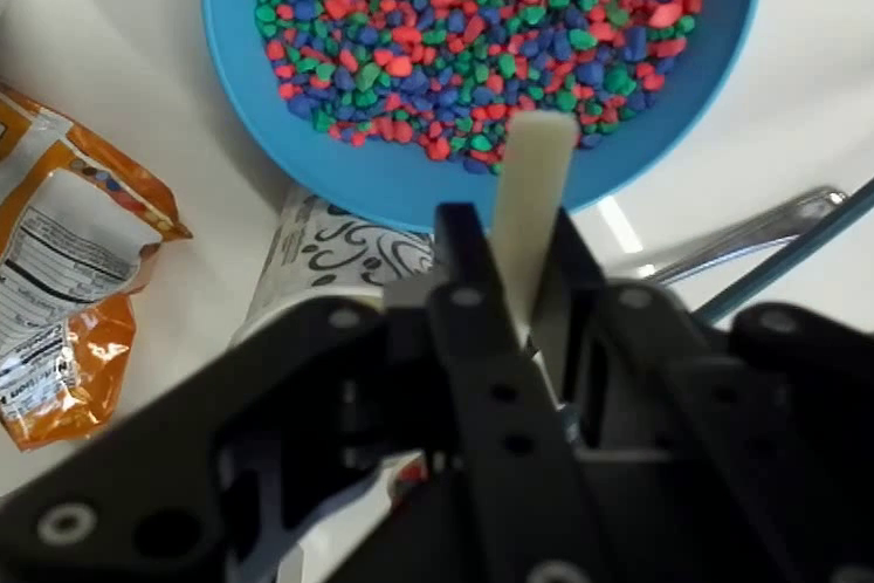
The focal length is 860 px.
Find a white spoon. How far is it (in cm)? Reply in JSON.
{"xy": [532, 190], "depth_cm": 14.9}
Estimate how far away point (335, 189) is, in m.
0.315
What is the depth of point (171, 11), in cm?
34.4
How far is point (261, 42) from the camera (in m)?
0.305
